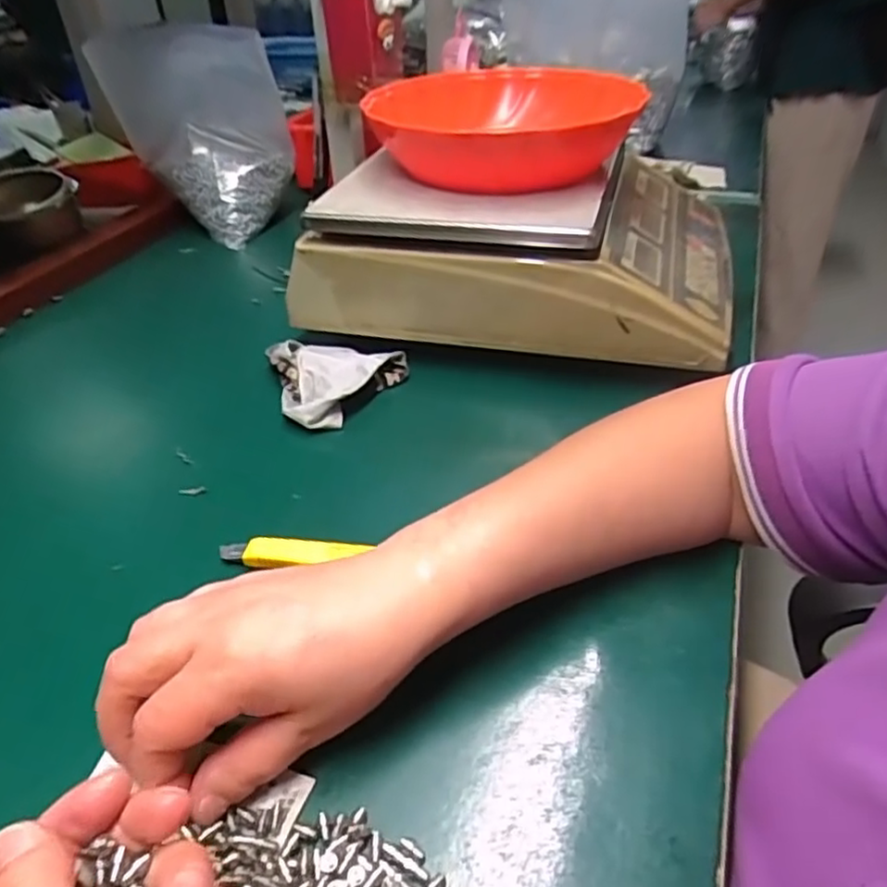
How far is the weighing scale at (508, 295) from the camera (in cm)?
54.5
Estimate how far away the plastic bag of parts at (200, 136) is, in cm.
70.8
